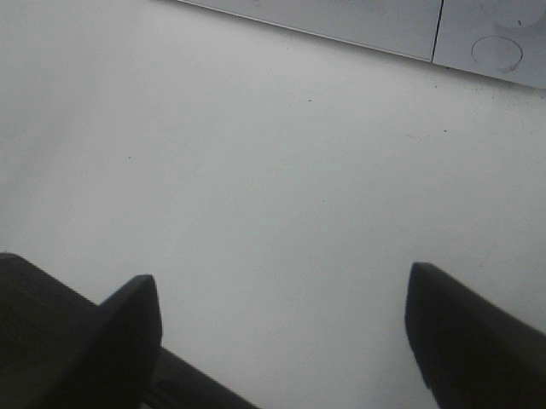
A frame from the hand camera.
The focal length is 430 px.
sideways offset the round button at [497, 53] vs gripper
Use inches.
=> 6.7 in right
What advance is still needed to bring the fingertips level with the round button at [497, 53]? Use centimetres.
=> approx. 22.9 cm
